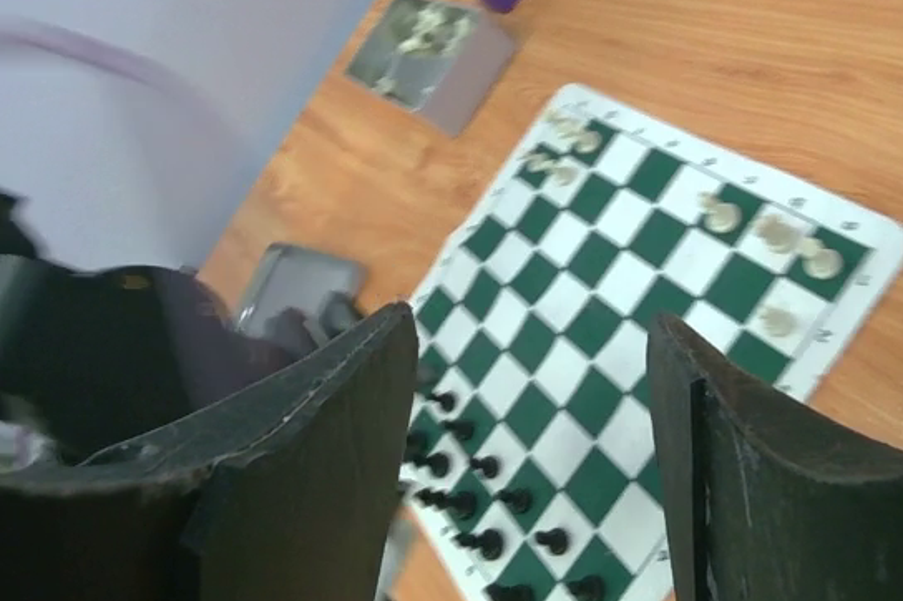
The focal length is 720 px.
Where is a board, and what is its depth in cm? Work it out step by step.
Position in the image: (601, 241)
Opposite edges: (448, 570), (742, 158)
Apparent size = √((742 − 448)² + (570 − 158)²) = 506 px
Physical size ≈ 33.4 cm
Depth = focal length × physical size ÷ apparent size = 720 × 33.4 ÷ 506 = 47.5 cm
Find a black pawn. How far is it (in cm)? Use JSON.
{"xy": [586, 590], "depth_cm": 39.8}
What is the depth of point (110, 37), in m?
0.803
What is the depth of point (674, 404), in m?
0.110
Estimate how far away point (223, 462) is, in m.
0.071
